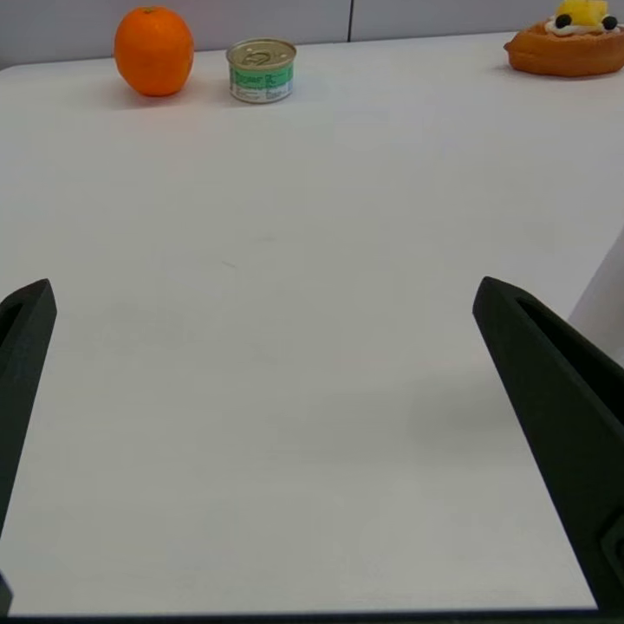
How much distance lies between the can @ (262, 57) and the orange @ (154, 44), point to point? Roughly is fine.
10 cm
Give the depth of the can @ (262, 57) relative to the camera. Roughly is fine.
52 cm
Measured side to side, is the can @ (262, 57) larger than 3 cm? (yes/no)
yes
